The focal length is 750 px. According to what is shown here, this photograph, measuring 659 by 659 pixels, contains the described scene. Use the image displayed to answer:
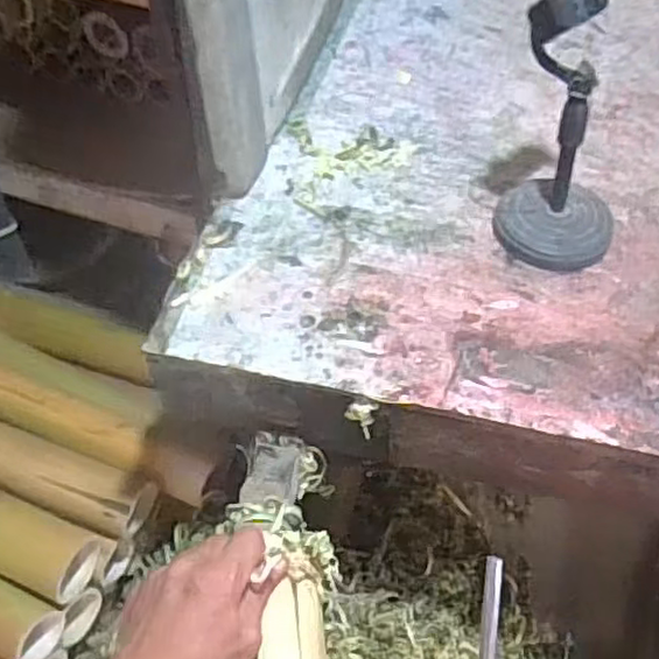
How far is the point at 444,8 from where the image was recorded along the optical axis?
37.11 inches

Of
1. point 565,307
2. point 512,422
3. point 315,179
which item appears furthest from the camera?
point 315,179

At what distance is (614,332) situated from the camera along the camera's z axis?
2.048ft

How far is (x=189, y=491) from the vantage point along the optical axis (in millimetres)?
885

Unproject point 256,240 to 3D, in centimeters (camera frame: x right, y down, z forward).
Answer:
(-6.3, -7.5, 70.0)

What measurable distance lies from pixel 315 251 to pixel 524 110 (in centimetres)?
30.2

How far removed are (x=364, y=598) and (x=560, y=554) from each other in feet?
1.234

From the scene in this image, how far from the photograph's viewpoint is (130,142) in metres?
1.197

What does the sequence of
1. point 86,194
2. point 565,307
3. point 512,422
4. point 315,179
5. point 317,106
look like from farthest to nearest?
point 86,194
point 317,106
point 315,179
point 565,307
point 512,422

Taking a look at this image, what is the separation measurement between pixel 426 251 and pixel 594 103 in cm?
29.3

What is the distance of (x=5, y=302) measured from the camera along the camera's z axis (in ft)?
3.704

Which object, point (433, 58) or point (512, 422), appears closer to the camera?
point (512, 422)

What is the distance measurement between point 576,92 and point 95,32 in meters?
0.627

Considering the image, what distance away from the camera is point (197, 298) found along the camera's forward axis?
2.153 feet

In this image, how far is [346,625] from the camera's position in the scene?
32.03 inches

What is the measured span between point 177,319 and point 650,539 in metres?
0.753

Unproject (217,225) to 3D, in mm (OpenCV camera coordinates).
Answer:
(-99, -89, 716)

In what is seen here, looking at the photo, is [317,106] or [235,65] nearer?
[235,65]

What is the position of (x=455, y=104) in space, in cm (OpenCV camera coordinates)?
(13.7, -23.2, 83.0)

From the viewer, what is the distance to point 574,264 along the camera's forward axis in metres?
0.673

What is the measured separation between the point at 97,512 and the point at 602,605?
0.698m

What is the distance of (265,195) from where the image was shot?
2.435 feet

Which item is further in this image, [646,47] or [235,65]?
[646,47]
